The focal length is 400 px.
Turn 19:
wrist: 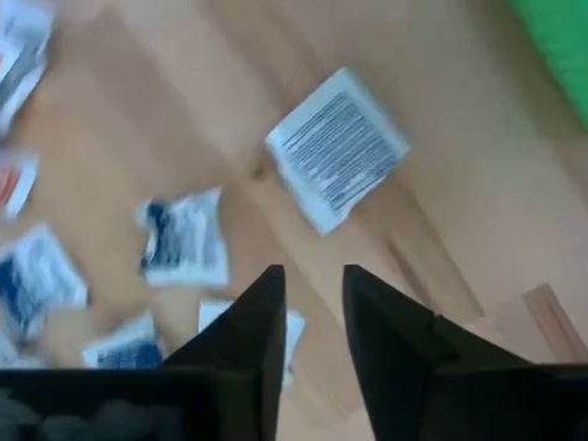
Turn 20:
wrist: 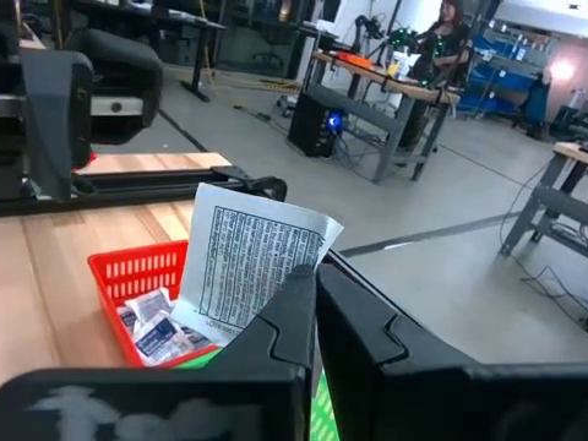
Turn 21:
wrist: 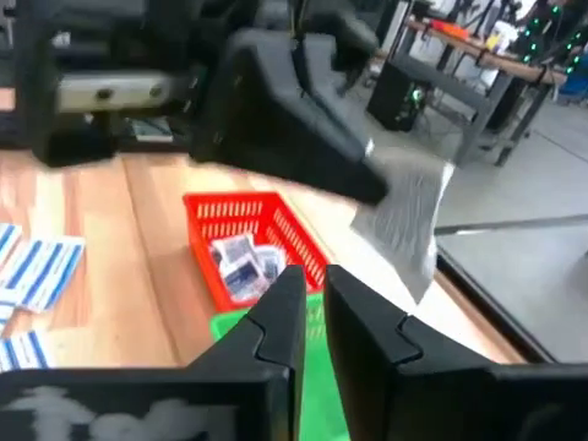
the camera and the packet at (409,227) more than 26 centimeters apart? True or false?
False
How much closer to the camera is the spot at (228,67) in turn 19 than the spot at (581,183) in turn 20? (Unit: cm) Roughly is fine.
285
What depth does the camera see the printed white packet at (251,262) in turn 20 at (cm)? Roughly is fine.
11
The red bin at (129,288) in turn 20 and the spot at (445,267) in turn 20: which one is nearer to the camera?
red bin at (129,288) in turn 20
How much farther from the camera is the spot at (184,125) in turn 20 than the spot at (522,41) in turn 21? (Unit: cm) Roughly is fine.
73
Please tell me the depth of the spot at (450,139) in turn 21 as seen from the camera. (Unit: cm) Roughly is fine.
358
